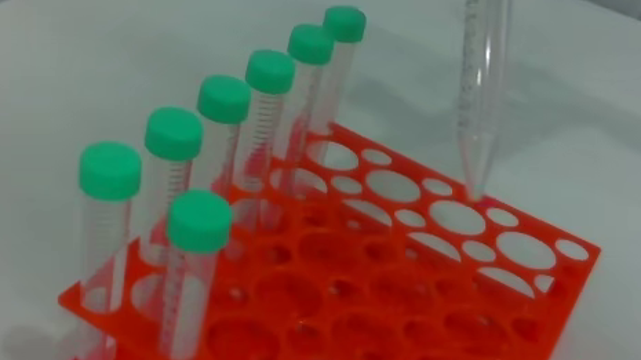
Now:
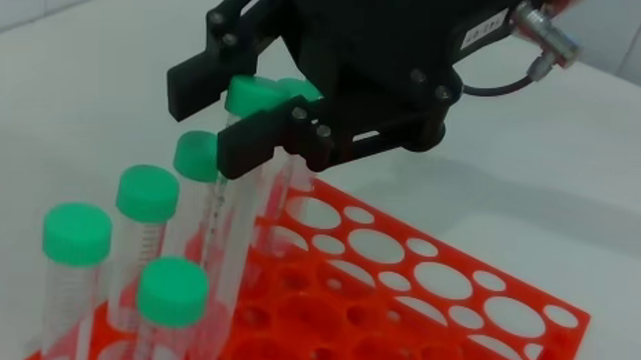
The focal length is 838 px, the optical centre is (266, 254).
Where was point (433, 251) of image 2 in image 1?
[448, 190]
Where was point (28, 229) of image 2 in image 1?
[61, 177]
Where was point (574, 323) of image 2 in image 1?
[584, 256]
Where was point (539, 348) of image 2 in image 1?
[550, 279]
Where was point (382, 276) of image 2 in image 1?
[398, 214]
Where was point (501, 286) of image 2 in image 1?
[513, 222]
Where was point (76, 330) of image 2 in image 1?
[111, 262]
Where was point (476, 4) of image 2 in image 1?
moved
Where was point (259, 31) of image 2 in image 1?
moved
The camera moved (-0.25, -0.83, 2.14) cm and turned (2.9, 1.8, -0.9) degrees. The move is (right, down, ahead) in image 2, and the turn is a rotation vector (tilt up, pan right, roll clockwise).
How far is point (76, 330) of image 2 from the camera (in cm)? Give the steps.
Same point in image 1: (111, 262)
Lens distortion: small
Corrected for the turn = (111, 262) rotated by (-2.9, -1.8, 0.9) degrees = (83, 302)
Shift in y = 302 − 330 = -28 px
Pixels from centre = 302 − 254 = 48 px
Depth = (focal length × move down − pixels from centre × move ahead) ÷ shift = (838 × (-0.83) − 48 × 2.14) ÷ (-28) = (-695.54 − 102.72) ÷ (-28) = -798.26 ÷ (-28) = 28.5 cm
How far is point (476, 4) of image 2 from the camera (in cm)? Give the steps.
Same point in image 1: it moved, so can't triangulate
Estimated depth ≈ 28.8 cm
